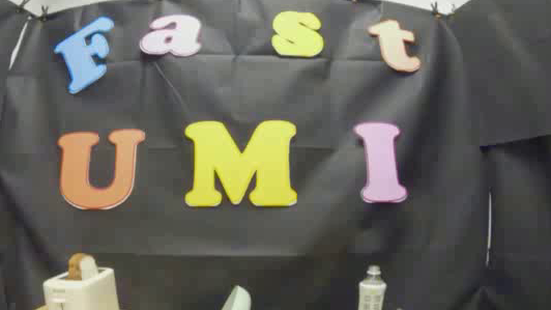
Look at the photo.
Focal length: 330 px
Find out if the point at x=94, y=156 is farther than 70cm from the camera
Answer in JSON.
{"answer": true}

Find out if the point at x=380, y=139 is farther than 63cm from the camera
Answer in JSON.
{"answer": true}

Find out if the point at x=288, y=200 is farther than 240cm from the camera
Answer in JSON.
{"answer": false}

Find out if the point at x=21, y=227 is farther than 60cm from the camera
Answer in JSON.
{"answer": true}

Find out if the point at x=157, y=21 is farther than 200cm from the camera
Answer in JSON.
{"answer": false}

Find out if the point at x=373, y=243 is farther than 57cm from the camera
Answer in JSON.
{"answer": true}

